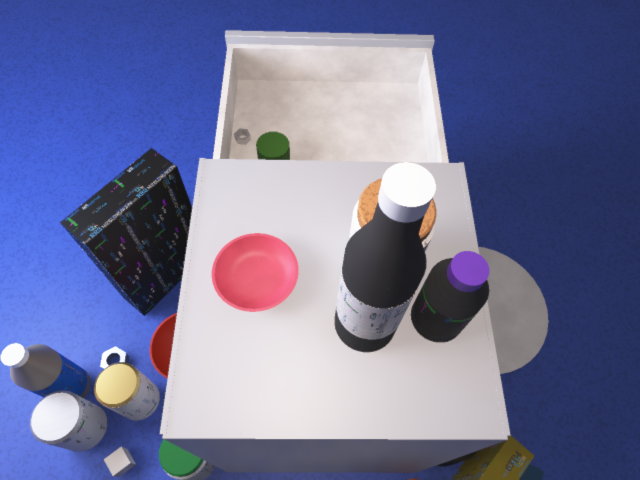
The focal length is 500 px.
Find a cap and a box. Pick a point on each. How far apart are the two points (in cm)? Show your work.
Cap: at (273, 146), depth ≈ 64.6 cm
Box: at (137, 230), depth ≈ 74.1 cm
Gap across the image ≈ 23.6 cm
Depth gap = 74.1 − 64.6 = 9.5 cm
Distance = √(gap across the image² + depth gap²) = √(23.6² + 9.5²) = 25.4 cm
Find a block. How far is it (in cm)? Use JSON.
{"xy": [119, 462], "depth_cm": 76.5}
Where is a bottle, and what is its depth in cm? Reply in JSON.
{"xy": [451, 296], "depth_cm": 40.2}
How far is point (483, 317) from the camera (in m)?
0.489
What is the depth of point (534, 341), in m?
0.891
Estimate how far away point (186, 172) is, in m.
1.064
